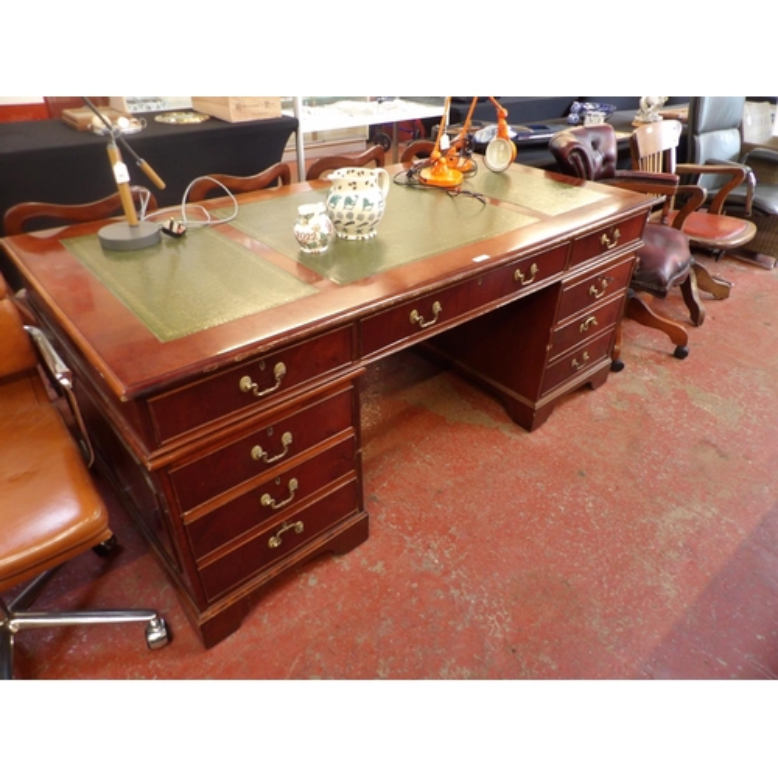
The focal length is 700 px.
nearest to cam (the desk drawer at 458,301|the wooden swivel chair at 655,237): the desk drawer
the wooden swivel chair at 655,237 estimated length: 0.88 meters
